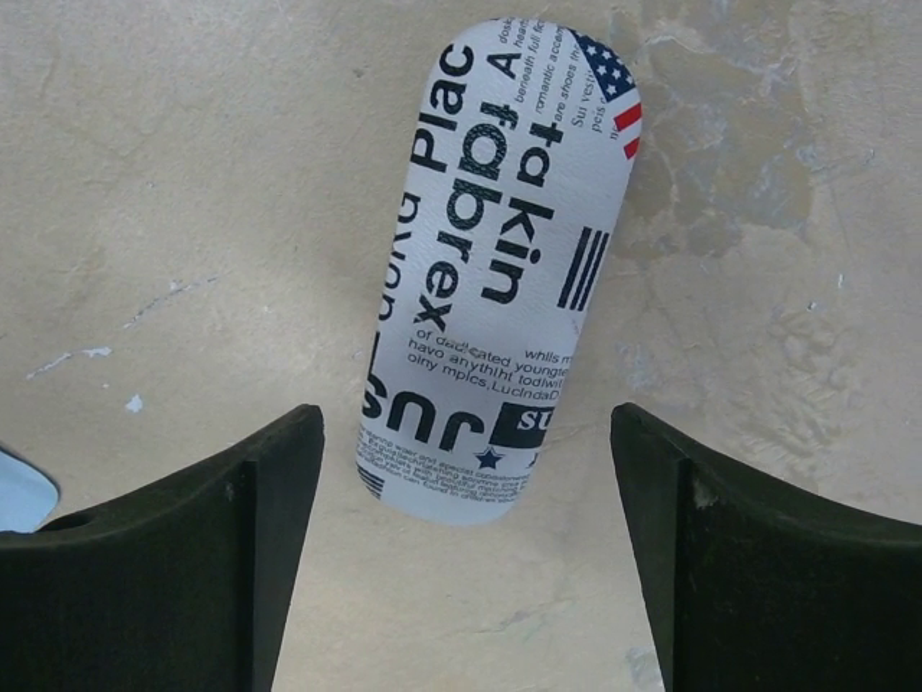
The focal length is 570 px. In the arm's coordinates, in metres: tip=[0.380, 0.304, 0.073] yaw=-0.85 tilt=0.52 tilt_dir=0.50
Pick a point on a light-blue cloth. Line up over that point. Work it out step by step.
Light-blue cloth: at (30, 496)
Where the gripper would land: (458, 382)
Gap right in the image ≈ -0.158 m
Gap up in the image ≈ -0.056 m
Image right, in the arm's axes = (cos(yaw), sin(yaw)) = (cos(-0.85), sin(-0.85)) = (0.660, -0.751)
Image up, in the arm's axes = (-sin(yaw), cos(yaw)) = (0.751, 0.660)
Move = gap right × image right + gap up × image up = -0.158 × (0.660, -0.751) + (-0.056) × (0.751, 0.660) = (-0.146, 0.082) m
Target = tip + move = (0.380, 0.304) + (-0.146, 0.082) = (0.234, 0.386) m
Length of the move = √((-0.146)² + 0.082²) = 0.167 m
Lined up before moving (within 0.02 m)? 0.167 ≥ 0.02, so no
